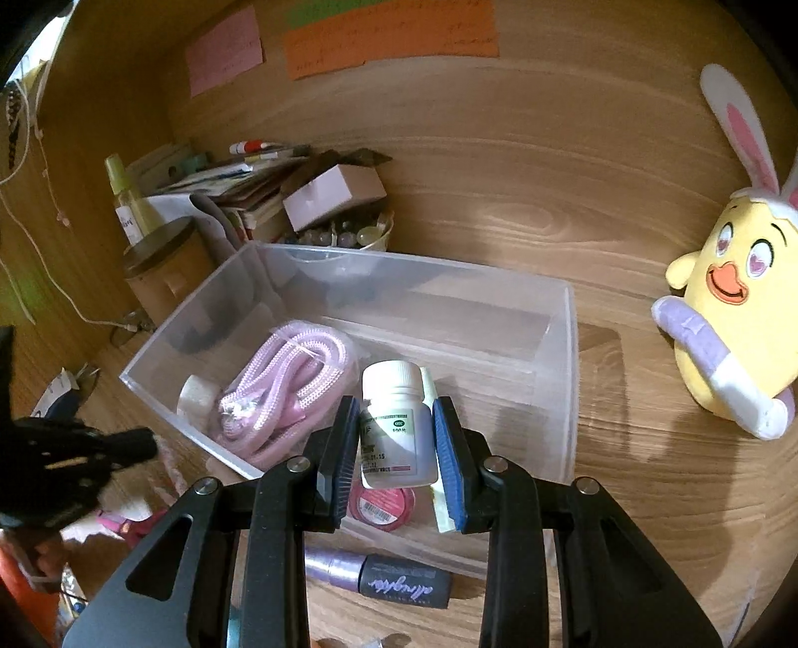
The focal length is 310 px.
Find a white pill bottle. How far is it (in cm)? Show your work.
Position in the image: (393, 434)
Edge pixels: (362, 425), (432, 423)
Span in the image = sqrt((432 - 362)^2 + (425 - 423)^2) = 70 px
True span ≈ 2.5 cm
Distance = focal length * true span / span in the image = 310 * 2.5 / 70 = 11.1 cm
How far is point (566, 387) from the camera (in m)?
0.119
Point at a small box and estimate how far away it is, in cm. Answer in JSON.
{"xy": [333, 194], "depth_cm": 23.8}
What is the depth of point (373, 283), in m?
0.225
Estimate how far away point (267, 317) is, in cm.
27.2
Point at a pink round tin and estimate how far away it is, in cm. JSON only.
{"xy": [385, 503], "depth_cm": 14.5}
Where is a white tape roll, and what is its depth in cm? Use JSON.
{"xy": [196, 398], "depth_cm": 17.2}
